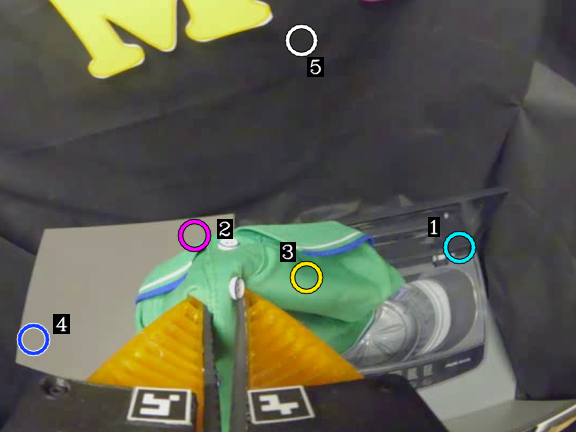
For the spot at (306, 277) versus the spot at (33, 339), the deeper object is the spot at (33, 339).
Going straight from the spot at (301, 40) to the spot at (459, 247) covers 54.4 centimetres.
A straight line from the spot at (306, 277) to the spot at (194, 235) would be 37.1 centimetres long.
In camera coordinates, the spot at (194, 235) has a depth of 50.0 centimetres.
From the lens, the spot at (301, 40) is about 56.0 centimetres away.
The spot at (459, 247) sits 61.7 centimetres from the camera.
